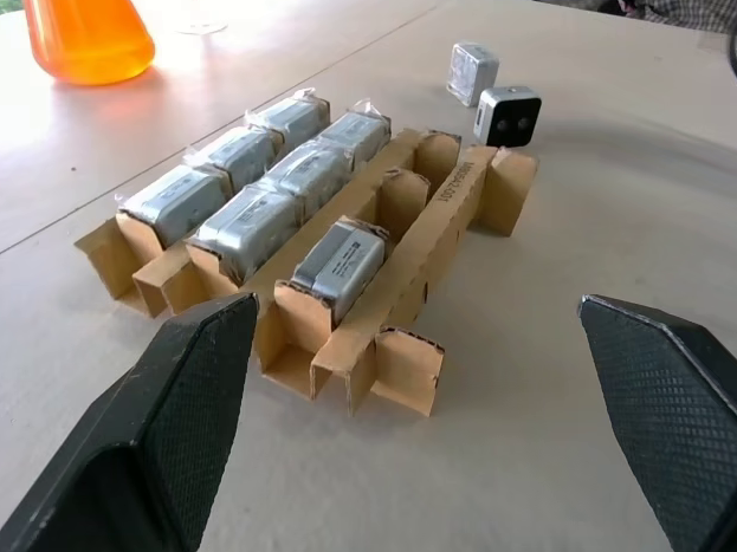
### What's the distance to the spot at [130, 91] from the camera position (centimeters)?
40.6 centimeters

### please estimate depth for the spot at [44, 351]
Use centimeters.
20.2 centimeters

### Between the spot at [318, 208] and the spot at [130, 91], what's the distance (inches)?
11.1 inches

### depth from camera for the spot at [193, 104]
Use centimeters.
39.0 centimeters

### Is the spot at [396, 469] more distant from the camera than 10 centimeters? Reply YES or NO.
YES

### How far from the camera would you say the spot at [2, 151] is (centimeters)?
32.6 centimeters

